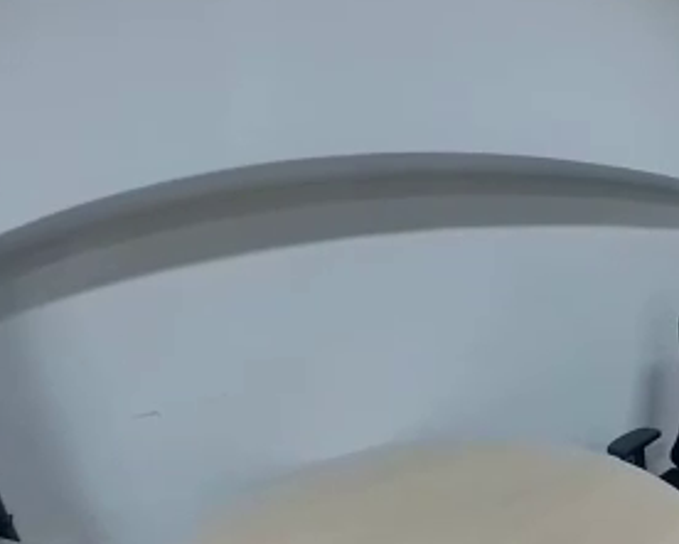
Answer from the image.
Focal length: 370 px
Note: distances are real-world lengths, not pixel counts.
Straight-line distance, the spot at [375, 532] to the spot at [387, 240]: 80.0 cm.
Between the spot at [357, 176] and the spot at [667, 200], the distance is 144.4 cm.
As far as I can tell, the spot at [357, 176] is 111.0 cm from the camera.
distance from the spot at [480, 200] to the spot at [520, 57] is roughly 49.3 cm
The front-to-back separation from the spot at [321, 294] back to the spot at [667, 200] is 32.1 cm.
In this image, the depth of the spot at [375, 532] is roughly 55.7 cm.
The camera sees the spot at [520, 57] at a depth of 112.2 cm.
The estimated depth of the spot at [387, 240] from the camera is 112.1 cm.
